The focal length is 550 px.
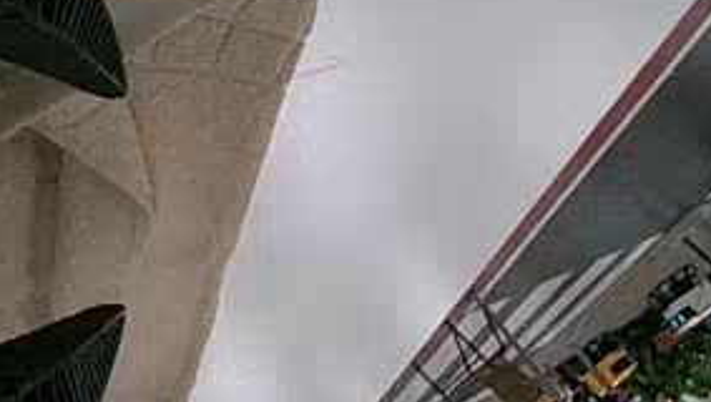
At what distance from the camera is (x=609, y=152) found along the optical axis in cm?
333.2

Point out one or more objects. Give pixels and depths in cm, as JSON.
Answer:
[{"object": "towel", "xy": [204, 154], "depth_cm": 30.0}]

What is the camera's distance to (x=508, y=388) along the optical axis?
12.216 feet

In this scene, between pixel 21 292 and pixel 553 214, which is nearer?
pixel 21 292

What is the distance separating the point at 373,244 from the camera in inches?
20.53

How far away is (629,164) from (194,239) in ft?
12.712

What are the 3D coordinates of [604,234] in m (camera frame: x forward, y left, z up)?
(4.740, -2.112, -0.291)

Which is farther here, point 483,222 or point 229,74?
point 483,222

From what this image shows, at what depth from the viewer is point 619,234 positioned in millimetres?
5049

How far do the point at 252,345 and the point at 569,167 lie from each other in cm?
291.5

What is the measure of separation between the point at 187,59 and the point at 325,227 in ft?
0.734

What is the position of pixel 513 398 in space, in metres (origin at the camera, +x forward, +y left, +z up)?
(3.749, -1.071, -1.344)

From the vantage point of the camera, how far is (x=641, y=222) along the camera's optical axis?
17.125ft

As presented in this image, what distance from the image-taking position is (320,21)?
29.6cm

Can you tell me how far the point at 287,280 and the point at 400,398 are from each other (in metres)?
5.022

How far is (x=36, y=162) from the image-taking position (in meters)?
0.254

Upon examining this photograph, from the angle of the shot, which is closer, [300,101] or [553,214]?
[300,101]

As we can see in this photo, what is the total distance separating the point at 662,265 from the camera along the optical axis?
24.882ft
